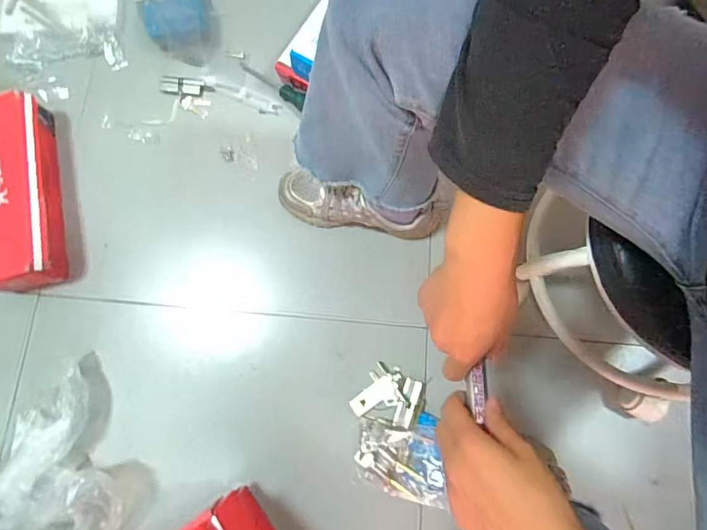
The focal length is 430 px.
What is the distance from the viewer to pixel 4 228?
595 mm

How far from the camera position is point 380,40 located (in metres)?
0.279

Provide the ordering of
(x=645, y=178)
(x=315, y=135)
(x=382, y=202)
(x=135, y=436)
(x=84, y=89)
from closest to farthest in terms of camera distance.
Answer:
1. (x=645, y=178)
2. (x=315, y=135)
3. (x=382, y=202)
4. (x=135, y=436)
5. (x=84, y=89)

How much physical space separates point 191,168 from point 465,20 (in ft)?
1.814

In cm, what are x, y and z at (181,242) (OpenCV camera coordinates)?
(-28.4, -4.0, 70.4)

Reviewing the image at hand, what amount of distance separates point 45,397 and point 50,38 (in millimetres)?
596

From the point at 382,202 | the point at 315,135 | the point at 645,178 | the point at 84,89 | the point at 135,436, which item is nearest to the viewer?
the point at 645,178

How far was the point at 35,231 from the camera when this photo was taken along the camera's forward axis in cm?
61.5

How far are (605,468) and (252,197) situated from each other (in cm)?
66.6

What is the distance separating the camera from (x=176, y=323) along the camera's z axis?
2.250 feet

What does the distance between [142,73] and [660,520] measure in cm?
102.0

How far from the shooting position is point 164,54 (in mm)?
734

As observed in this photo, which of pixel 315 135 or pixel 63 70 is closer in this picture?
pixel 315 135

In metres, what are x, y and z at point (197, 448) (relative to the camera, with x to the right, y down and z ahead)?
(-0.233, 0.268, 0.663)

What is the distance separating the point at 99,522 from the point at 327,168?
1.864ft

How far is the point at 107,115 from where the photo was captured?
69.2 cm

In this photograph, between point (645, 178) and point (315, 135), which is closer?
point (645, 178)

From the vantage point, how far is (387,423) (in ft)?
2.082

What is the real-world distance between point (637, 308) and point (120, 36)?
877mm

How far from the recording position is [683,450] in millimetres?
637

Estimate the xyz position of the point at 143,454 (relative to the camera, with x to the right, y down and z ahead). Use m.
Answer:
(-0.298, 0.265, 0.630)

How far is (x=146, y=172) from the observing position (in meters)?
0.685

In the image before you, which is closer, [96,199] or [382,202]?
[382,202]
